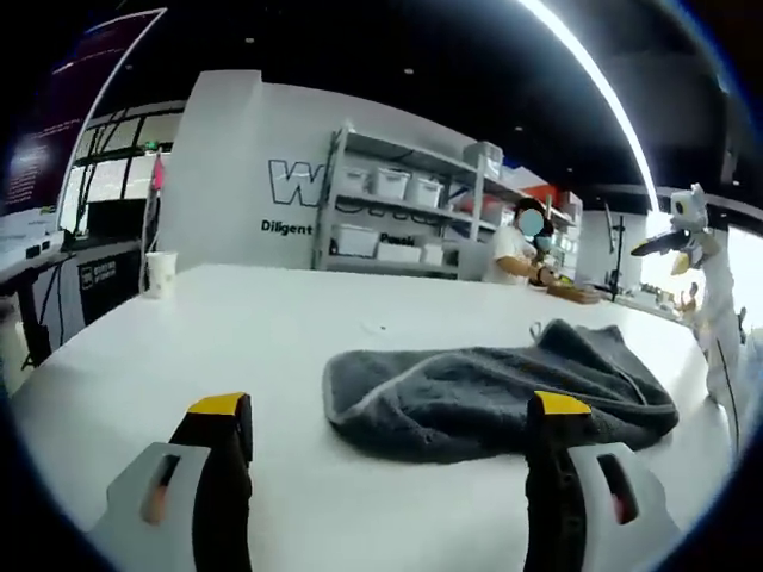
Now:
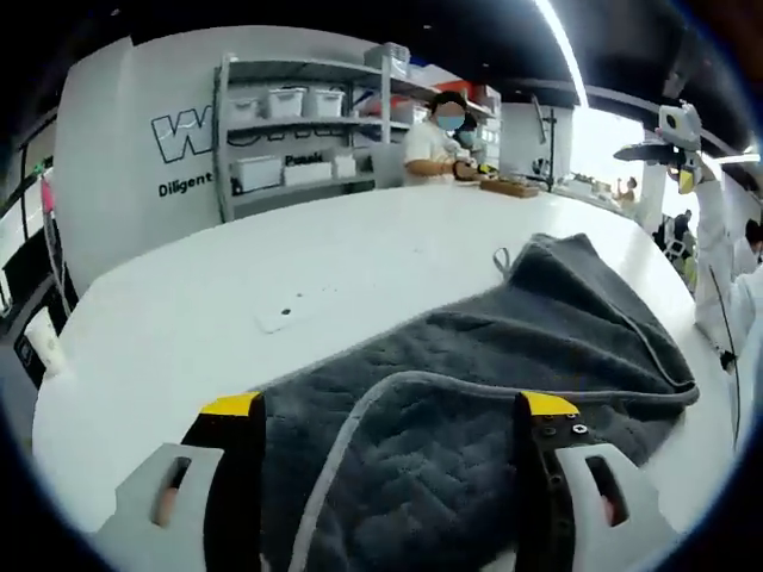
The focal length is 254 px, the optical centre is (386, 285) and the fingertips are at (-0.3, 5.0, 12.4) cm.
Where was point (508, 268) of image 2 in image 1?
[538, 336]
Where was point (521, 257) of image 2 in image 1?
[548, 328]
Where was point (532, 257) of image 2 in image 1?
[556, 328]
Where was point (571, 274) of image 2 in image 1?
[583, 341]
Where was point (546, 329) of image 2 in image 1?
[555, 367]
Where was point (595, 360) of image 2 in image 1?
[591, 390]
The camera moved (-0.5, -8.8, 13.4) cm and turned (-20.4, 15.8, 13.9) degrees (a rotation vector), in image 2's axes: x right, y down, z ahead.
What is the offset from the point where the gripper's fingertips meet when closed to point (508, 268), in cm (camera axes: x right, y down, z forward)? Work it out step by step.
In image 1: (538, 336)
Lens distortion: too large to triangulate
Estimated depth ≈ 31.8 cm
Right of the camera ≈ 16.7 cm
Down from the camera ≈ -2.3 cm
Offset = (right, down, depth) - fingertips = (16.7, -2.3, 31.8) - (-0.3, 5.0, 12.4) = (17.0, -7.3, 19.4) cm
Between the fingers? no
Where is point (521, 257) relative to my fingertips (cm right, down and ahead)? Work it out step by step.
In image 1: (548, 328)
Lens distortion: too large to triangulate
Estimated depth ≈ 28.1 cm
Right of the camera ≈ 16.7 cm
Down from the camera ≈ -3.5 cm
Offset = (right, down, depth) - fingertips = (16.7, -3.5, 28.1) - (-0.3, 5.0, 12.4) = (17.0, -8.5, 15.7) cm
Between the fingers? no
